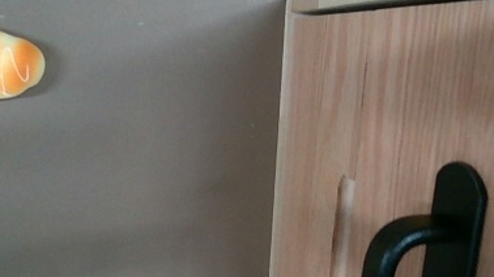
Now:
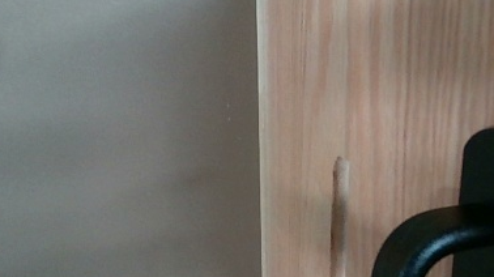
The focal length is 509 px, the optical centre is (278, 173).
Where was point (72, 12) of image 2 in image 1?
[130, 37]
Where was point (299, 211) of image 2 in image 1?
[308, 218]
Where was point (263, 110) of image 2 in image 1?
[282, 131]
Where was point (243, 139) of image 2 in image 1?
[263, 154]
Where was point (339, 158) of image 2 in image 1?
[343, 177]
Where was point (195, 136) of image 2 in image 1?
[222, 149]
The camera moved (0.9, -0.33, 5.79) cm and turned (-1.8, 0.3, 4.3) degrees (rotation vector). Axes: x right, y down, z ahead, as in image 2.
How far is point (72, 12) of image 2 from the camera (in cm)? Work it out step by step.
Match in image 1: (130, 37)
Lens distortion: small
Without the rotation = (130, 37) rotated by (1.8, -0.3, -4.3) degrees = (115, 31)
Disparity in x = 115 - 72 = 43 px
Pixels from centre = 115 - 278 = -163 px
Depth = (focal length * move right - pixels from centre * move ahead) / disparity = (509 * 0.9 - (-163) * 5.79) / 43 = (458.1 - (-943.77)) / 43 = 1401.87 / 43 = 32.6 cm
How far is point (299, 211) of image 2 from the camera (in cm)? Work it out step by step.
Match in image 1: (308, 218)
Lens distortion: small
Without the rotation = (308, 218) rotated by (1.8, -0.3, -4.3) degrees = (308, 200)
Disparity in y = 200 - 211 = -11 px
Pixels from centre = 200 - 173 = 27 px
Depth = (focal length * move down - pixels from centre * move ahead) / disparity = (509 * (-0.33) - 27 * 5.79) / (-11) = (-167.97 - 156.33) / (-11) = -324.3 / (-11) = 29.5 cm
